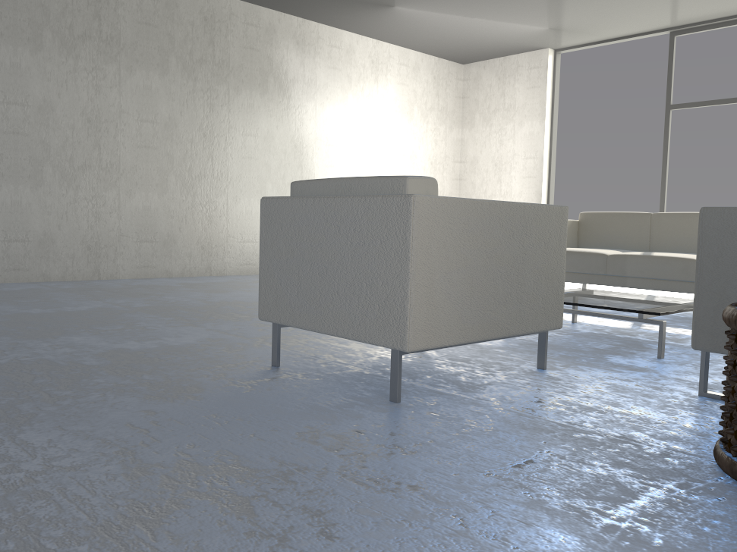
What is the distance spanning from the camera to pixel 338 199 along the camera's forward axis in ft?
6.74

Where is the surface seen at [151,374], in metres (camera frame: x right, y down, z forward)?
(-0.70, 0.32, 2.18)

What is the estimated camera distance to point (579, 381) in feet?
7.47

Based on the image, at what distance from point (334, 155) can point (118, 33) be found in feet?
7.83

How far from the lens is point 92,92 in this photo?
5254 mm

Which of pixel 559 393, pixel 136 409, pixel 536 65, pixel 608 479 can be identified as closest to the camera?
pixel 608 479

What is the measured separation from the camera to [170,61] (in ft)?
18.6

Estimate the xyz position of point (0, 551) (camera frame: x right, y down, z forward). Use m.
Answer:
(-0.55, 0.41, 1.02)

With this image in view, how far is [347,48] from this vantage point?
22.8 feet

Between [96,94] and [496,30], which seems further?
[496,30]

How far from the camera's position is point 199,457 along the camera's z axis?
56.6 inches

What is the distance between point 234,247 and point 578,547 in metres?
5.43

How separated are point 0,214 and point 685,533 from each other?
16.4 feet

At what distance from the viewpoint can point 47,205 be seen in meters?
5.10

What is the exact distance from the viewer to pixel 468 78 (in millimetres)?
8175

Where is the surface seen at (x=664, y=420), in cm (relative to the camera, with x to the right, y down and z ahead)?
(80, 39, 183)

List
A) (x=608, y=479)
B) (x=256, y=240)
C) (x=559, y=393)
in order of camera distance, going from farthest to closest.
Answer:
(x=256, y=240) → (x=559, y=393) → (x=608, y=479)

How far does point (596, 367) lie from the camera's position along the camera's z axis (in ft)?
8.25

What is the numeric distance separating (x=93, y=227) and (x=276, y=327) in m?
3.57

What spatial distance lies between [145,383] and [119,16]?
4.27 metres

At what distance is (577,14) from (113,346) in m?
5.31

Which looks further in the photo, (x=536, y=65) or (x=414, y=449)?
(x=536, y=65)

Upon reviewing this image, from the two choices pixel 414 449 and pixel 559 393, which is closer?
pixel 414 449
